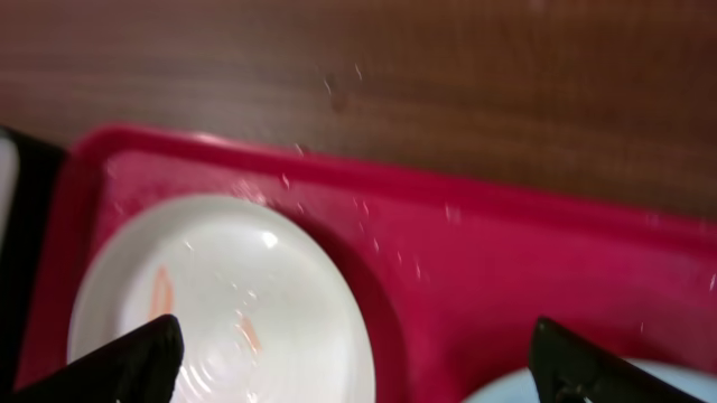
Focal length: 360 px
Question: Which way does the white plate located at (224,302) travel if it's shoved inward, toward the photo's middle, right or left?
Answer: right

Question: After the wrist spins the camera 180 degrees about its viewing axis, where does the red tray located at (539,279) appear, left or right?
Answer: left

